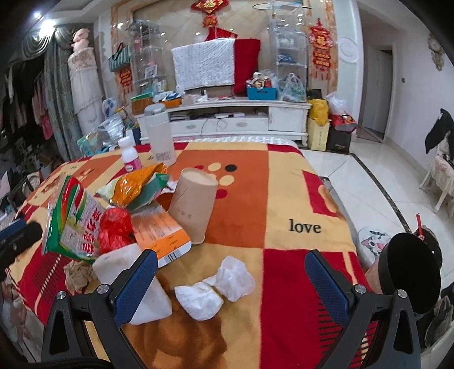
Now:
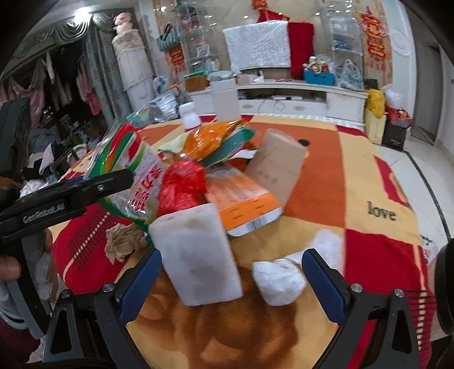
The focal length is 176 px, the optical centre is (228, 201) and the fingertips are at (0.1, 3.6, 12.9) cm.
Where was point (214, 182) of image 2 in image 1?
[142, 220]
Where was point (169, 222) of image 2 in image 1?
[105, 261]
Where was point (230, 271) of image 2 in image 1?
[156, 295]
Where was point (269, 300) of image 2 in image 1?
[194, 316]
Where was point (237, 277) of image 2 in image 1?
[165, 299]
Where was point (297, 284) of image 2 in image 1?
[213, 302]
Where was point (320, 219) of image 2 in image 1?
[239, 243]
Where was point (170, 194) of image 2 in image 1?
[105, 237]
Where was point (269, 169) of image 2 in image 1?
[184, 207]
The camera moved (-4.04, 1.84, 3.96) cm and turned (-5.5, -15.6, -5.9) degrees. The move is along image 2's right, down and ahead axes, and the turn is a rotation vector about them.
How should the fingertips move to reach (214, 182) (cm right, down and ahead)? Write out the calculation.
In image 1: (142, 220)
Lens distortion: too large to triangulate
Estimated depth ≈ 20.1 cm
Right of the camera = (x - centre x) * depth / focal length = (214 - 228) * 20.1 / 176 = -1.6 cm
Down from the camera = (y - centre y) * depth / focal length = (182 - 201) * 20.1 / 176 = -2.2 cm
Offset = (right, down, depth) - fingertips = (-1.6, -2.2, 20.1) - (0.1, 3.6, 12.9) = (-1.7, -5.8, 7.2) cm
Would the fingertips close on that exact spot? no
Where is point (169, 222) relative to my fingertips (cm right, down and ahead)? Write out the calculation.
In image 1: (105, 261)
Lens distortion: too large to triangulate
Estimated depth ≈ 13.2 cm
Right of the camera ≈ -4.6 cm
Down from the camera ≈ 1.6 cm
Offset = (right, down, depth) - fingertips = (-4.6, 1.6, 13.2) - (0.1, 3.6, 12.9) = (-4.7, -2.0, 0.3) cm
Would the fingertips close on that exact spot? no
